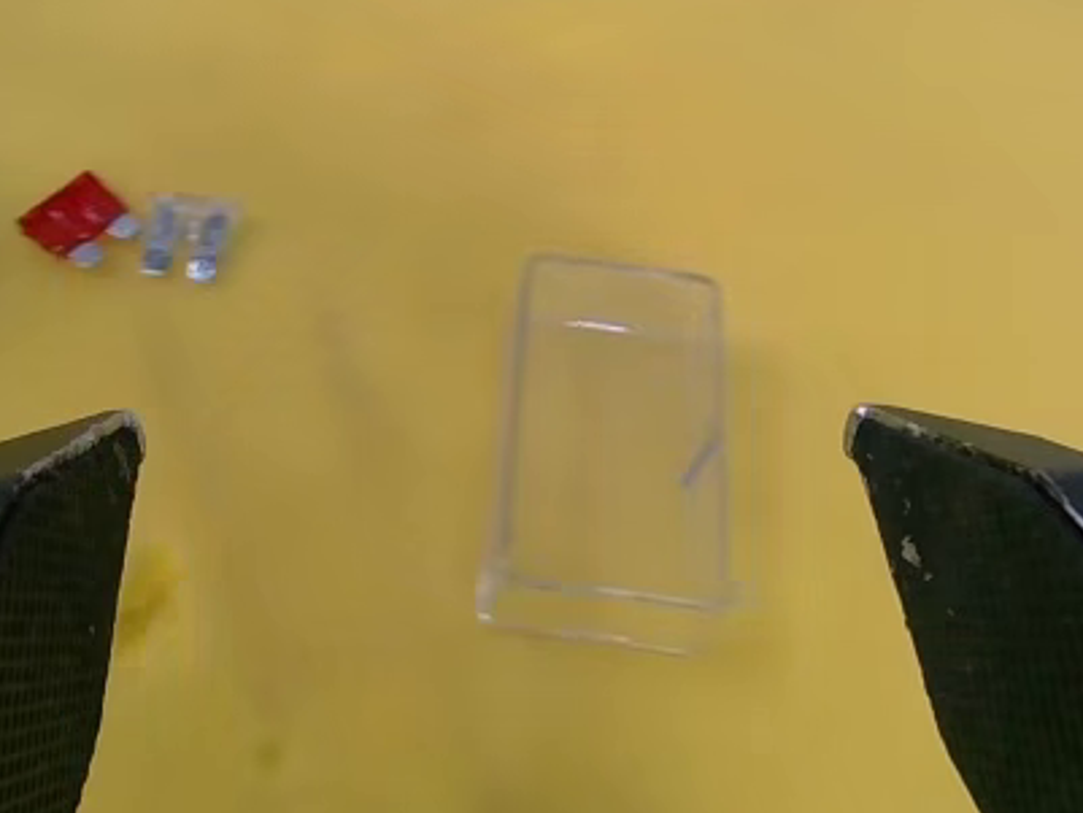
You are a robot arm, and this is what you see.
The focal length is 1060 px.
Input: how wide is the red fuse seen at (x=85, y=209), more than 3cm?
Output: No.
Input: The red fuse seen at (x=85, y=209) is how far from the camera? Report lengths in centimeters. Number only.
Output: 21.0
